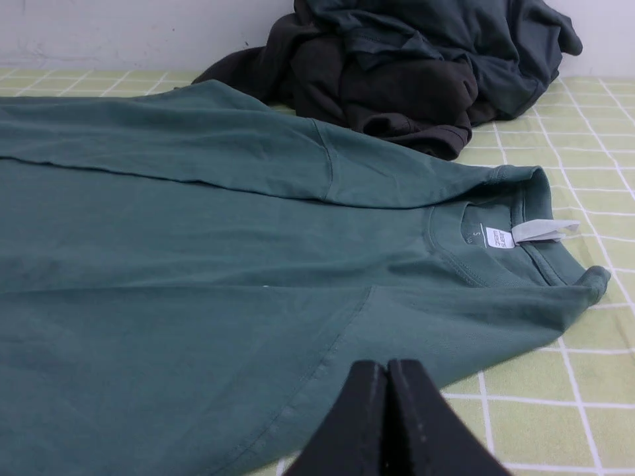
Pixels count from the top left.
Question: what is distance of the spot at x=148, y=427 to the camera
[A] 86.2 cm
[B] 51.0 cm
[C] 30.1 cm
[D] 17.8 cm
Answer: C

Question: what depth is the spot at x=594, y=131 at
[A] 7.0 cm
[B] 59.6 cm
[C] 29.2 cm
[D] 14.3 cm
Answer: B

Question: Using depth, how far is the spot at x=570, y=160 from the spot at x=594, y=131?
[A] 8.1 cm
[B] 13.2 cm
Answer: A

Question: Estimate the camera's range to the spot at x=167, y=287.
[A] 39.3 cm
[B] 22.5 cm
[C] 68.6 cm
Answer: A

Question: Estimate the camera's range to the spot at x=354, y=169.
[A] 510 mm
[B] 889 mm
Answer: A

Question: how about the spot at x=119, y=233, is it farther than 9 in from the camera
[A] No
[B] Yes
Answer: B

